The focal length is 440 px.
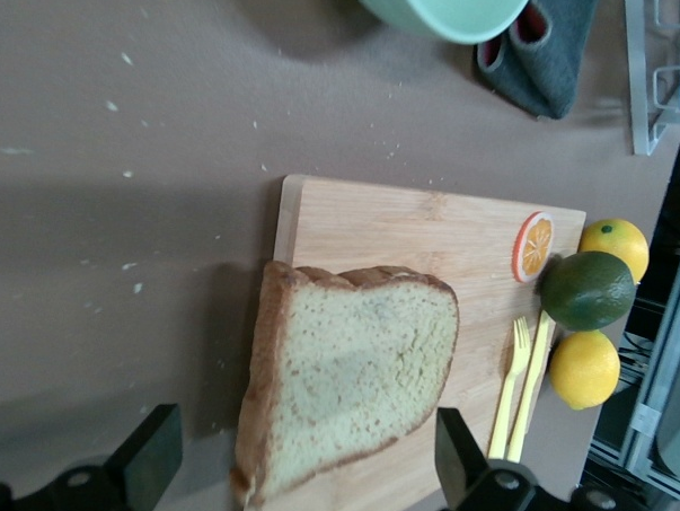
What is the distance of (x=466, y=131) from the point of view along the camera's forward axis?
0.28 m

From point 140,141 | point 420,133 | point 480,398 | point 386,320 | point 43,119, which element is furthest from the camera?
point 480,398

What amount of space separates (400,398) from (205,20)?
0.705ft

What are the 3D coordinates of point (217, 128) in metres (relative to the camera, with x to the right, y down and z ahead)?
(-0.051, -0.053, 0.180)

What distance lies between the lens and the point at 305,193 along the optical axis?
19.9 cm

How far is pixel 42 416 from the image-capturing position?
6.42 inches

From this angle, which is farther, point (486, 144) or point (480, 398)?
point (480, 398)

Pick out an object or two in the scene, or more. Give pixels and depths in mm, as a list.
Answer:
- slice (350,371): 222 mm

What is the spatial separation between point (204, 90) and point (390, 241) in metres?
0.12

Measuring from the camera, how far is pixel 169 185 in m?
0.17

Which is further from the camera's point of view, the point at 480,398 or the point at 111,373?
the point at 480,398

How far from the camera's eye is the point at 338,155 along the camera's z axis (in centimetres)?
22.3

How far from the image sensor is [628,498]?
3.79 inches

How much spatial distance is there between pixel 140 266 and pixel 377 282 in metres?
0.11

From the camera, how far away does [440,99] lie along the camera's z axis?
0.856 ft

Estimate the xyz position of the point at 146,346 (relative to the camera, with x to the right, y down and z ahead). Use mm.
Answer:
(-82, 39, 183)

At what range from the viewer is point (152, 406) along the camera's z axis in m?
0.19

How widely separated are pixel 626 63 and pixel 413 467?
0.42 m
